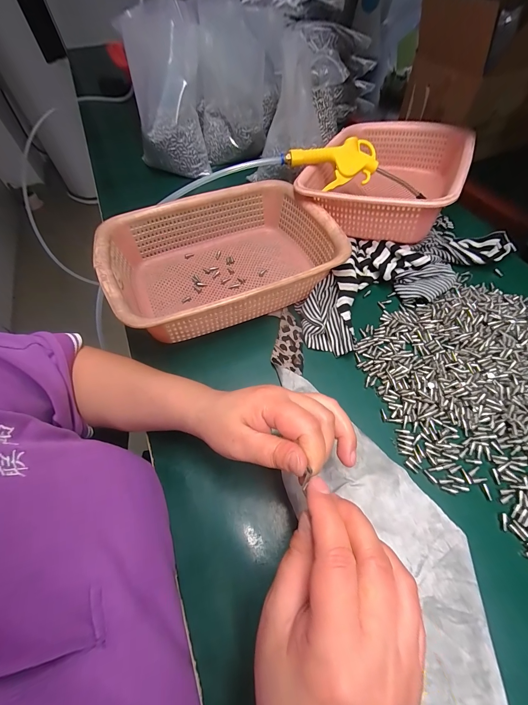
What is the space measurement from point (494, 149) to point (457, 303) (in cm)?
43.8

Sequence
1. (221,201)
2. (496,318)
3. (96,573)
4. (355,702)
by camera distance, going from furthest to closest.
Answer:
(221,201), (496,318), (96,573), (355,702)

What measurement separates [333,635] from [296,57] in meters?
0.587

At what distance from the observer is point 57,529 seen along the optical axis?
0.186 meters

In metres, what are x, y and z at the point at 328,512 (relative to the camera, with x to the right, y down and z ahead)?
(0.035, 0.089, 0.160)

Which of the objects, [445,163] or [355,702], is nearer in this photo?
[355,702]

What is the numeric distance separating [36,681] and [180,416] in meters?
0.155

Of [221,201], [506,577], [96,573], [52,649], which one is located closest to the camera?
[52,649]

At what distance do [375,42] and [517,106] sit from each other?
56.7cm

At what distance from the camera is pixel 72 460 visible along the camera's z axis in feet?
0.743

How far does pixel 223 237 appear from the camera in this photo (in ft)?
1.560

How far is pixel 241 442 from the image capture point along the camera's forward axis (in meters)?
0.208

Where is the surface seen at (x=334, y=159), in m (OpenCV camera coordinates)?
(0.104, -0.287, 0.429)

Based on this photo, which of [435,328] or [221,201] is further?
[221,201]

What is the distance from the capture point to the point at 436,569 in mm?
238

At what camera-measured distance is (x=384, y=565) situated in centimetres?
15.0

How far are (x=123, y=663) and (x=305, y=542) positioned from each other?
0.451 ft

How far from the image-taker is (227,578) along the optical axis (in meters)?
0.242

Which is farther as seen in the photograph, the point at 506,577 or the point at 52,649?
the point at 506,577

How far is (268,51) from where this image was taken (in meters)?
0.542

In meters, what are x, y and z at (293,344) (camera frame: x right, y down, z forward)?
(0.037, -0.010, 0.364)

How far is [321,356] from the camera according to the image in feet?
1.171
